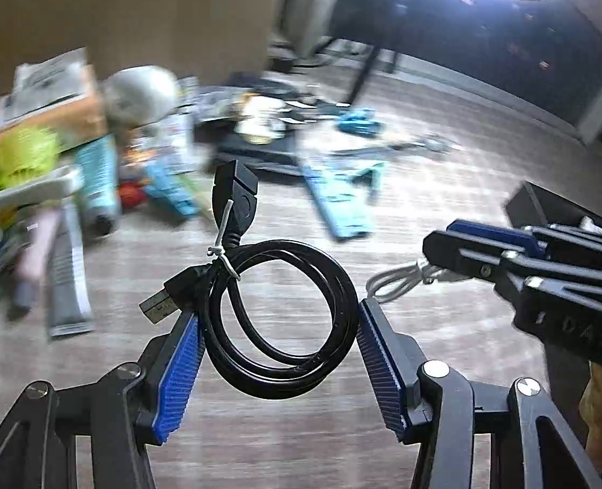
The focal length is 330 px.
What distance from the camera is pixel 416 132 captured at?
0.385 m

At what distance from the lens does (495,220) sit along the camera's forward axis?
332 mm

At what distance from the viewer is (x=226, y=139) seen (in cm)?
27.4

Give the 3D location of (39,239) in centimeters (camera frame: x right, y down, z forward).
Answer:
(-16.7, 0.0, 16.3)

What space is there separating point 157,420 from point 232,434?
4.84 inches

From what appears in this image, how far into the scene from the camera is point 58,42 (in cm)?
23.7

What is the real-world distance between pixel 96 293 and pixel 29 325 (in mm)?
56

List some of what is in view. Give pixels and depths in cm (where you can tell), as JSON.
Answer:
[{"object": "black usb cable", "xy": [283, 317]}, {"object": "carpeted floor", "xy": [235, 473], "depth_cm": 15.2}]

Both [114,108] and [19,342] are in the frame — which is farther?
[114,108]

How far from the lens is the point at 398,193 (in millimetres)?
309

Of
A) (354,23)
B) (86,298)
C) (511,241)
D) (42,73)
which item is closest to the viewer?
(511,241)

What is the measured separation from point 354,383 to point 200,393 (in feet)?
0.316

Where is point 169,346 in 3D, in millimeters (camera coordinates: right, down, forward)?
(-38, 30, 87)

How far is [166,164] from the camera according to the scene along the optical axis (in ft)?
0.799

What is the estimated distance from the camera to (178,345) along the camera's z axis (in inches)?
3.49

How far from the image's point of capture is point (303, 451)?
16.9 centimetres

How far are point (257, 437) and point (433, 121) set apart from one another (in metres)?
0.434

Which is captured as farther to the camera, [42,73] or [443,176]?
[443,176]
